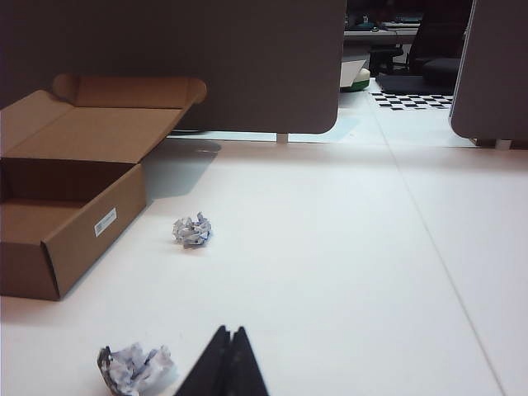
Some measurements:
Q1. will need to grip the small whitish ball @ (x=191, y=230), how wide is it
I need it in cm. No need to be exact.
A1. Maybe 4 cm.

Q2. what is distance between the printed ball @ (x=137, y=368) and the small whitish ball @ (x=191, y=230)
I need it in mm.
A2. Approximately 170 mm.

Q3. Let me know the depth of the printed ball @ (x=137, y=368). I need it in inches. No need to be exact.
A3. It's roughly 10 in from the lens.

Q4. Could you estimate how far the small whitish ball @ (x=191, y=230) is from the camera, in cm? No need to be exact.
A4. Its depth is about 41 cm.

